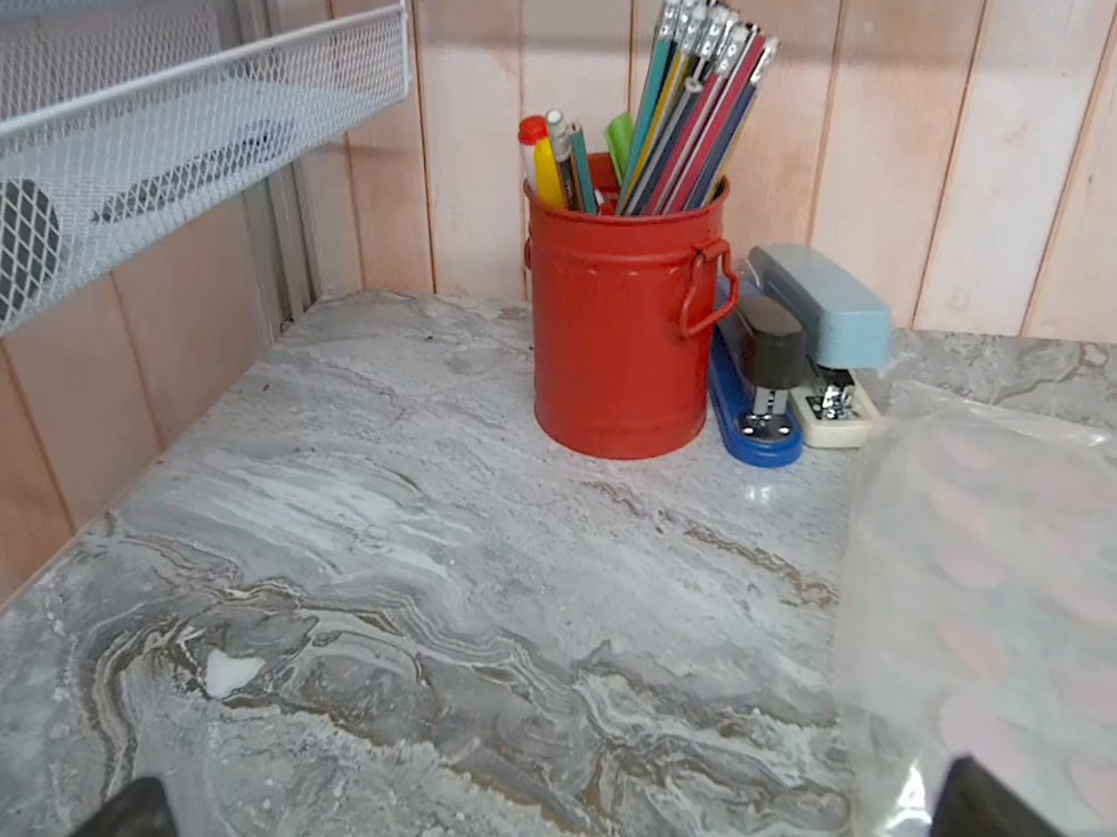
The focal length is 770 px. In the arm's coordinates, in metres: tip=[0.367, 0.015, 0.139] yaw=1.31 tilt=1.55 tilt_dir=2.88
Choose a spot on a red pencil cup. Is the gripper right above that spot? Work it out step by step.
Red pencil cup: at (624, 327)
Where the gripper would land: below the image
Gap right in the image ≈ 0.029 m
Gap up in the image ≈ 0.237 m
Image right, in the arm's axes = (cos(yaw), sin(yaw)) = (cos(1.31), sin(1.31)) = (0.258, 0.966)
Image up, in the arm's axes = (-sin(yaw), cos(yaw)) = (-0.966, 0.258)
Move = gap right * image right + gap up * image up = 0.029 * (0.258, 0.966) + 0.237 * (-0.966, 0.258) = (-0.221, 0.089) m
New position = tip + move = (0.367, 0.015) + (-0.221, 0.089) = (0.146, 0.104) m
Distance to move = sqrt((-0.221)^2 + 0.089^2) = 0.238 m
Lined up (within 0.02 m)? 0.238 >= 0.02, so no
